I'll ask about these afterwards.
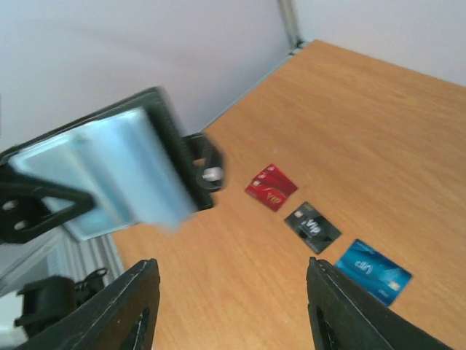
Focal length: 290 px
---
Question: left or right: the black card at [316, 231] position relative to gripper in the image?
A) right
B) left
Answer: A

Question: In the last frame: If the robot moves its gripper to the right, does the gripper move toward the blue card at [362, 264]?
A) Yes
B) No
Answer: A

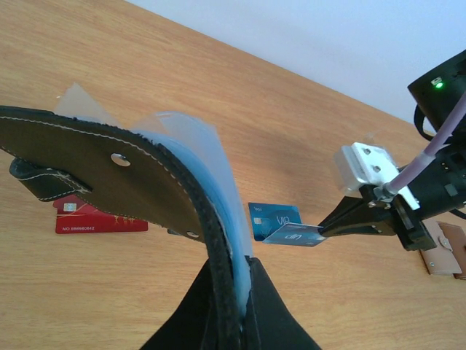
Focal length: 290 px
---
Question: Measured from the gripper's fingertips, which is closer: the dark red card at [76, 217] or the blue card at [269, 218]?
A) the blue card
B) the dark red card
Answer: B

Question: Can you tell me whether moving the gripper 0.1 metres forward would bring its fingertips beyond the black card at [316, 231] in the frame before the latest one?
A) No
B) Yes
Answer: A

